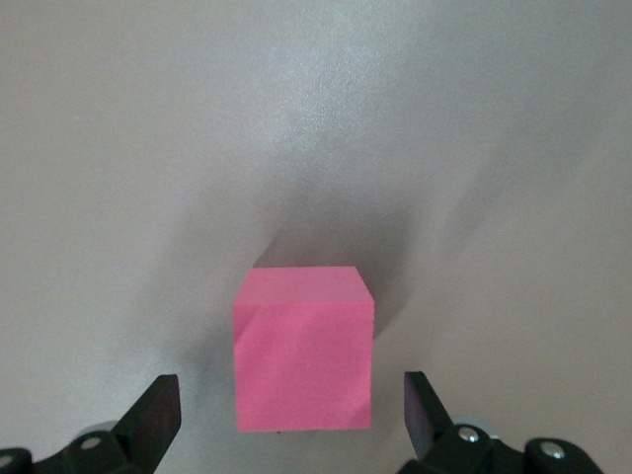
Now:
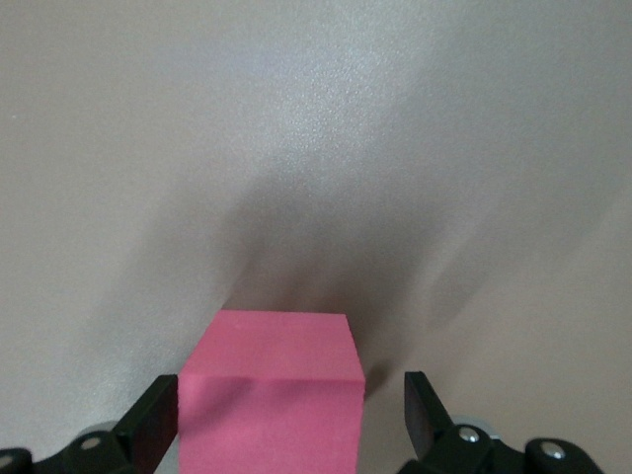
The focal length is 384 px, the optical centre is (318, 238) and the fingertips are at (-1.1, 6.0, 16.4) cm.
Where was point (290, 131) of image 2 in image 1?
[302, 117]
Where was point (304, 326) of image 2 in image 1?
[322, 275]
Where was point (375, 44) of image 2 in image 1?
[368, 41]
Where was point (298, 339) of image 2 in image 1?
[318, 282]
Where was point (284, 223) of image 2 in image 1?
[301, 193]
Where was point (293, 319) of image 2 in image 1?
[313, 271]
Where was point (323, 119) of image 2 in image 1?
[328, 105]
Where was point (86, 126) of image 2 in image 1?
[135, 122]
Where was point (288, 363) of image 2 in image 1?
[312, 295]
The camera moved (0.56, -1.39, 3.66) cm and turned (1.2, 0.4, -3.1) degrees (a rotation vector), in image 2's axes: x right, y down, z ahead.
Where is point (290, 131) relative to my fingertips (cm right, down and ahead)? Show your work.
In image 1: (302, 117)
Lens distortion: small
Without the rotation = (302, 117) rotated by (-1.2, -0.4, 3.1) degrees = (306, 125)
Disparity in x = 306 - 290 = 16 px
Pixels from centre = 306 - 318 = -12 px
Depth = (focal length · move right - pixels from centre · move ahead) / disparity = (384 · 0.56 - (-12) · 3.66) / 16 = (215.04 - (-43.92)) / 16 = 258.96 / 16 = 16.2 cm
Right of the camera = (x - centre x) · depth / focal length = (290 - 318) · 16.2 / 384 = -1.2 cm
Down from the camera = (y - centre y) · depth / focal length = (131 - 238) · 16.2 / 384 = -4.5 cm
Offset = (right, down, depth) - fingertips = (-1.2, -4.5, 16.2) - (-1.1, 6.0, 16.4) = (-0.1, -10.5, -0.2) cm
Between the fingers? no
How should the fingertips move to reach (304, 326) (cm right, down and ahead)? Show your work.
In image 1: (322, 275)
Lens distortion: small
Without the rotation = (322, 275) rotated by (-1.2, -0.4, 3.1) degrees = (317, 283)
Disparity in y = 283 - 326 = -43 px
Pixels from centre = 283 - 238 = 45 px
Depth = (focal length · move down - pixels from centre · move ahead) / disparity = (384 · (-1.39) - 45 · 3.66) / (-43) = (-533.76 - 164.7) / (-43) = -698.46 / (-43) = 16.2 cm
Right of the camera = (x - centre x) · depth / focal length = (304 - 318) · 16.2 / 384 = -0.6 cm
Down from the camera = (y - centre y) · depth / focal length = (326 - 238) · 16.2 / 384 = 3.7 cm
Offset = (right, down, depth) - fingertips = (-0.6, 3.7, 16.2) - (-1.1, 6.0, 16.4) = (0.5, -2.3, -0.2) cm
Between the fingers? no
